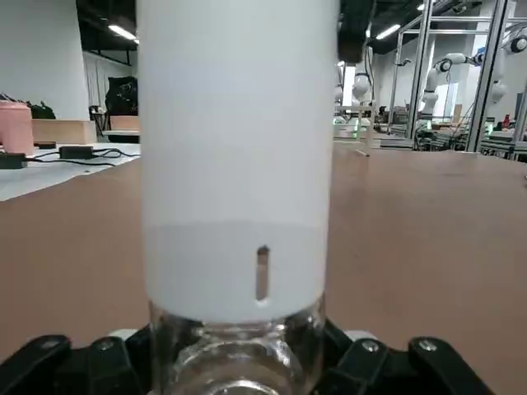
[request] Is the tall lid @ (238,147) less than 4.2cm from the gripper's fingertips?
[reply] No
